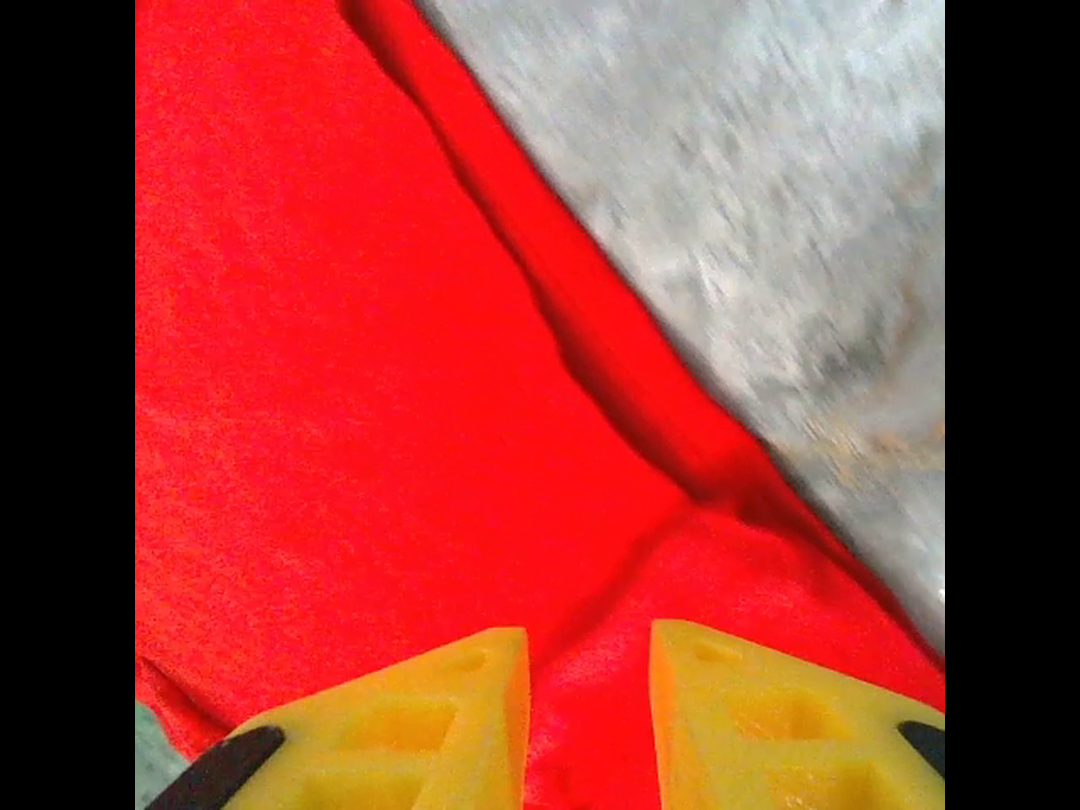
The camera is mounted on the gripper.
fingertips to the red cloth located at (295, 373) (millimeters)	155
